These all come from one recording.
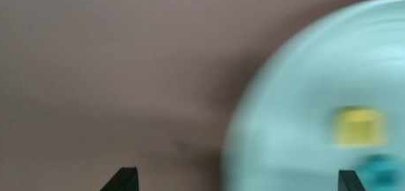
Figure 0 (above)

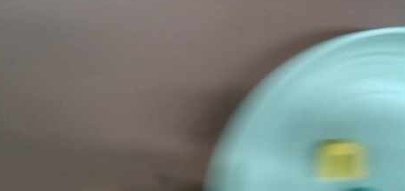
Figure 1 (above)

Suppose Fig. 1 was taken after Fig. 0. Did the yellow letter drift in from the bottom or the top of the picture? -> the top
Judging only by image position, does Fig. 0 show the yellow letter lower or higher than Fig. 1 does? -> higher
